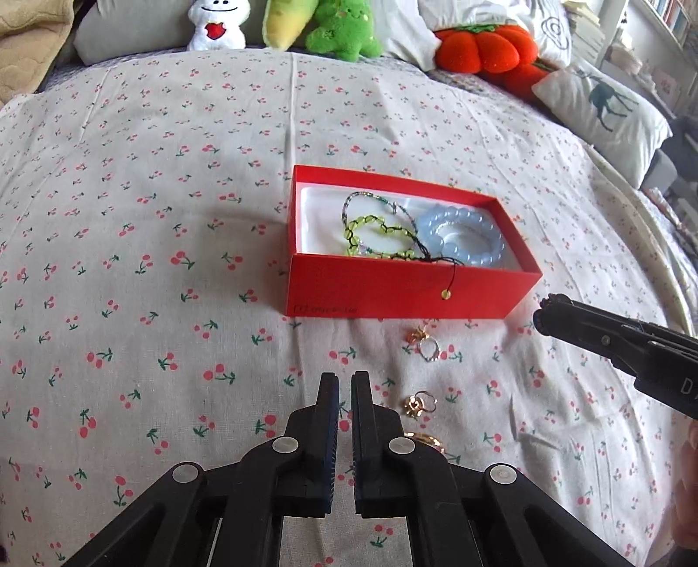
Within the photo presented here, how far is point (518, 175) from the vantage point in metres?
0.425

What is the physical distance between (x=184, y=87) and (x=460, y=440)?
503 millimetres

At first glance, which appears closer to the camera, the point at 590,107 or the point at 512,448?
the point at 512,448

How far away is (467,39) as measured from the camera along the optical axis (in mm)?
621

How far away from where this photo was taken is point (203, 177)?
0.864 ft

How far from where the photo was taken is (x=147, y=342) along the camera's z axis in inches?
6.63

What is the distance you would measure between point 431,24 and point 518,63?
0.280m

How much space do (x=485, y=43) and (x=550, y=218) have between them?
2.030ft

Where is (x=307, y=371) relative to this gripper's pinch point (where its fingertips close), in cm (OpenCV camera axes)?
(-2.5, 1.2, 5.7)

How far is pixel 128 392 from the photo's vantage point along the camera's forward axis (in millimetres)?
149

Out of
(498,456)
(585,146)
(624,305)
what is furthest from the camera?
(585,146)

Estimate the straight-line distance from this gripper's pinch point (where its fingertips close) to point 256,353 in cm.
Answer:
7.9

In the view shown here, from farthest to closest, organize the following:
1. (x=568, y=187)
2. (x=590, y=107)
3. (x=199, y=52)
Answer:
(x=590, y=107), (x=568, y=187), (x=199, y=52)

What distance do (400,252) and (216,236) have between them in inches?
5.36

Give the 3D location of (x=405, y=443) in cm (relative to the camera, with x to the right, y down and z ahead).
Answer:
(1.5, 3.9, 7.6)

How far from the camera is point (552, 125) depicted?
50.7cm

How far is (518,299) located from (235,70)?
46.4 cm

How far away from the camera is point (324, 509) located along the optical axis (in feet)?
0.198

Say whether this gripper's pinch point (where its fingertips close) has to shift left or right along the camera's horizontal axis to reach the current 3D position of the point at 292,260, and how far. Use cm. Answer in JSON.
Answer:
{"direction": "left", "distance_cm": 3.0}

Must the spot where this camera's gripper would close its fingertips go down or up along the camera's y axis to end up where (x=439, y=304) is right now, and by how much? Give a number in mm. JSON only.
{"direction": "up", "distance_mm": 27}

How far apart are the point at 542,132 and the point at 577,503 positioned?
613 millimetres

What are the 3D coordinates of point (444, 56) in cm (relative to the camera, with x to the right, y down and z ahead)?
(26.1, -64.6, 67.2)

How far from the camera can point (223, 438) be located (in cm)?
15.2

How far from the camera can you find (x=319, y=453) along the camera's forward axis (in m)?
0.072

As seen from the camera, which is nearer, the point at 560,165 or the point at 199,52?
the point at 199,52

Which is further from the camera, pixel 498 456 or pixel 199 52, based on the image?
pixel 199 52

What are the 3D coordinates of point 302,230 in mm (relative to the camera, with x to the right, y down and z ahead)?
(-30, -40, 203)
